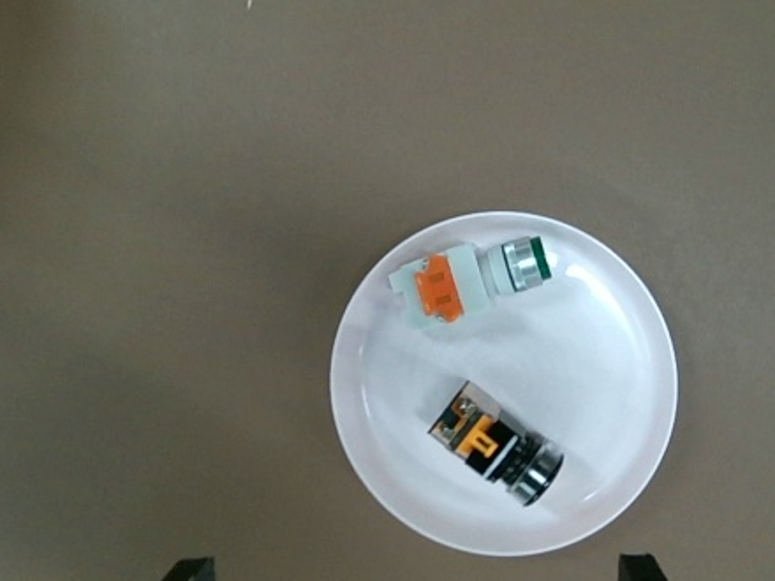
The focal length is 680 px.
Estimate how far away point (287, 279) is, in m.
0.392
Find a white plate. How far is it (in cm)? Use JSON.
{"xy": [573, 353], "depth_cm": 36.7}
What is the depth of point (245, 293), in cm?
39.6
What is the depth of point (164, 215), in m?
0.400
